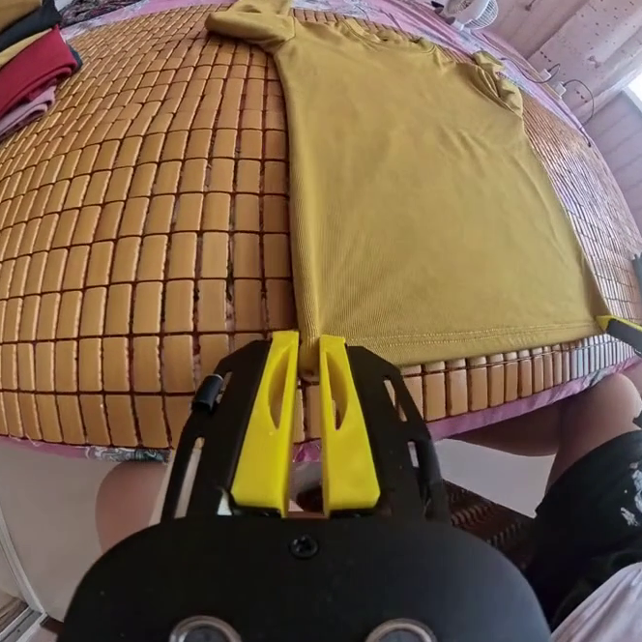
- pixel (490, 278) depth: 10.4 inches.
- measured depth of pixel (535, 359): 10.2 inches.
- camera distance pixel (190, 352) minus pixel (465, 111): -7.1 inches.
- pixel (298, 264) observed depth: 8.1 inches.
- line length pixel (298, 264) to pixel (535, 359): 11.2 inches.
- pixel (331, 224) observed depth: 9.2 inches.
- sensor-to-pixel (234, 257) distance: 8.3 inches.
